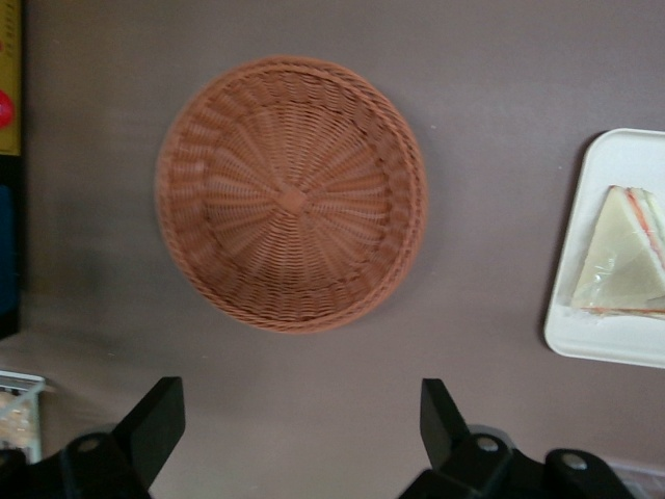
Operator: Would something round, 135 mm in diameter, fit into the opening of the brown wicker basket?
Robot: yep
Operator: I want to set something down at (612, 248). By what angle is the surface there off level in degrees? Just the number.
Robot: 2
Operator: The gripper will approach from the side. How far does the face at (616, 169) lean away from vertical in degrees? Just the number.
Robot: 88
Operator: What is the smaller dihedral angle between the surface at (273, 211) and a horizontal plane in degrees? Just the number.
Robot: 0
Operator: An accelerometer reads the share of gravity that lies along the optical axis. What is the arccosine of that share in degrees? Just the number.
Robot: 13
